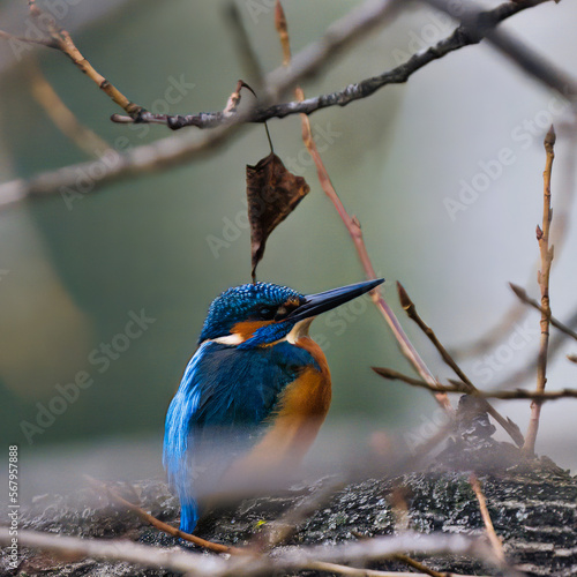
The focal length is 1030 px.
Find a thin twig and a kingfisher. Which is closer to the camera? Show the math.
Thin twig: pixel (544, 297), depth ≈ 21.8 cm
Kingfisher: pixel (248, 392), depth ≈ 25.7 cm
Depths: 21.8 < 25.7
Answer: thin twig
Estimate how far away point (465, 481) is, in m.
0.217
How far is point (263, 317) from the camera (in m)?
0.278
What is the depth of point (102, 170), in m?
0.337
